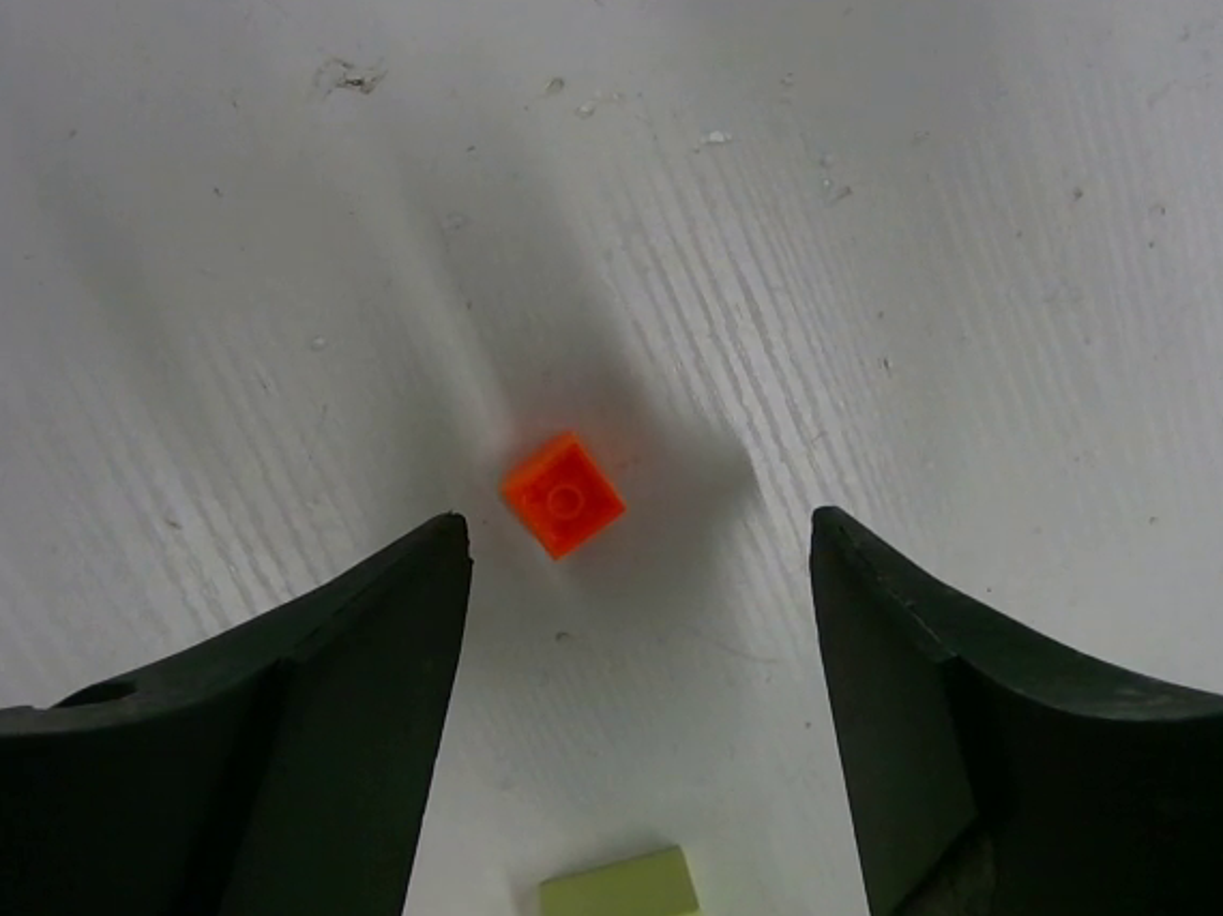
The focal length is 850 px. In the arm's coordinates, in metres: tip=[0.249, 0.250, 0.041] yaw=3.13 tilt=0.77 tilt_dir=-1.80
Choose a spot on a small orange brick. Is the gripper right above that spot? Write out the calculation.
Small orange brick: at (563, 492)
Spot straight below the gripper: (625, 508)
Gap right in the image ≈ -0.013 m
Gap up in the image ≈ 0.007 m
Image right, in the arm's axes = (cos(yaw), sin(yaw)) = (cos(3.13), sin(3.13)) = (-1.000, 0.012)
Image up, in the arm's axes = (-sin(yaw), cos(yaw)) = (-0.012, -1.000)
Move = gap right * image right + gap up * image up = -0.013 * (-1.000, 0.012) + 0.007 * (-0.012, -1.000) = (0.013, -0.007) m
Target = tip + move = (0.249, 0.250) + (0.013, -0.007) = (0.262, 0.243) m
Distance to move = sqrt(0.013^2 + (-0.007)^2) = 0.015 m
Lined up (within 0.02 m)? 0.015 < 0.02, so yes
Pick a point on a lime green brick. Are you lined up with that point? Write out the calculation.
Lime green brick: at (616, 895)
Spot straight below the gripper: (625, 508)
Gap right in the image ≈ -0.004 m
Gap up in the image ≈ -0.079 m
Image right, in the arm's axes = (cos(yaw), sin(yaw)) = (cos(3.13), sin(3.13)) = (-1.000, 0.012)
Image up, in the arm's axes = (-sin(yaw), cos(yaw)) = (-0.012, -1.000)
Move = gap right * image right + gap up * image up = -0.004 * (-1.000, 0.012) + (-0.079) * (-0.012, -1.000) = (0.005, 0.079) m
Target = tip + move = (0.249, 0.250) + (0.005, 0.079) = (0.254, 0.329) m
Distance to move = sqrt(0.005^2 + 0.079^2) = 0.079 m
Lined up (within 0.02 m)? 0.079 >= 0.02, so no
